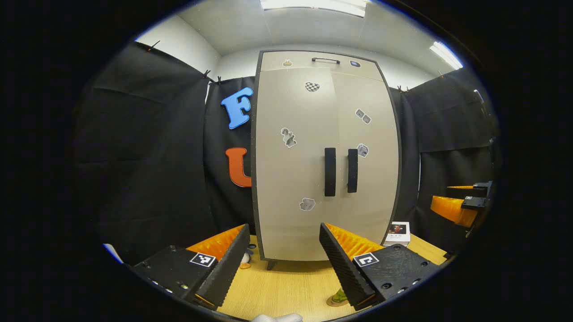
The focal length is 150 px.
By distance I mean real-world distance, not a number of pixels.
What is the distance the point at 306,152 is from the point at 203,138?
92.7 cm

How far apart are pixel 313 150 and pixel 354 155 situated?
125 millimetres

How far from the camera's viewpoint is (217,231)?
40.31 inches

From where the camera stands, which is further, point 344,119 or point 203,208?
point 203,208

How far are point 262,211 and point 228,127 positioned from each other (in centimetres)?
85.0

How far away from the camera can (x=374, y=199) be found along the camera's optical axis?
15.77 inches

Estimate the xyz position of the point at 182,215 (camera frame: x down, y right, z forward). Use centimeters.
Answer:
(38.7, -66.6, 68.3)

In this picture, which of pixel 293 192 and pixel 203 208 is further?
pixel 203 208

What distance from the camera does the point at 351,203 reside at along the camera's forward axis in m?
0.41

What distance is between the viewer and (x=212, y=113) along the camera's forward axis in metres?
0.98

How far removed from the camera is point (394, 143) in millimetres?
394

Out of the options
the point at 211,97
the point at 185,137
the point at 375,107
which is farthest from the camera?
the point at 211,97

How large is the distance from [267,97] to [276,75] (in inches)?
4.39

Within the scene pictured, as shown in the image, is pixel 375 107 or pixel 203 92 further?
pixel 203 92

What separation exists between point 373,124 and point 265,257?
687 millimetres

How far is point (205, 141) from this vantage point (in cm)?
98.4

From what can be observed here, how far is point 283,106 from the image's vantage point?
41.5cm

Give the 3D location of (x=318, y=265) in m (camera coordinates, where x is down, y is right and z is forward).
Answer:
(0.547, 0.148, 0.492)

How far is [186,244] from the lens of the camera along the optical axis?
63.1cm

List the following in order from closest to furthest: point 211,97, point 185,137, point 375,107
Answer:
point 375,107 → point 185,137 → point 211,97

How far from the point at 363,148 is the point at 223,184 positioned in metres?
0.99

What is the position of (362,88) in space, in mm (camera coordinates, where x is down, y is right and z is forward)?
(-302, 273, 393)

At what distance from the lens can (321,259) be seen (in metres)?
0.42
